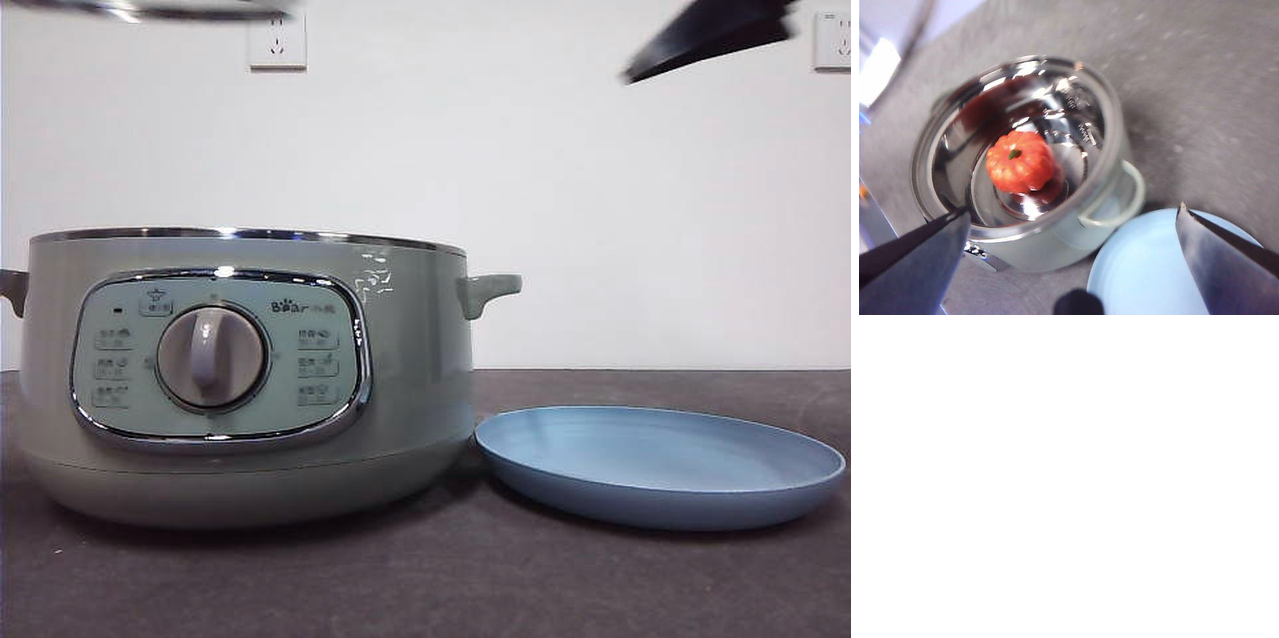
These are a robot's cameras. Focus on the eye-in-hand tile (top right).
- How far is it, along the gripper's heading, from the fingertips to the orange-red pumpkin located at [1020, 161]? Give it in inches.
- 7.5 inches
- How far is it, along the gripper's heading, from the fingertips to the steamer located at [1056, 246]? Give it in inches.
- 4.7 inches
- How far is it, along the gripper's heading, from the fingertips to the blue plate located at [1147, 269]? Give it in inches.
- 6.0 inches
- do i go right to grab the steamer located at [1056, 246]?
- no
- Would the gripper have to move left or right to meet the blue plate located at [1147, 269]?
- right
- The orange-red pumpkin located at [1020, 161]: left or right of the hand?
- left
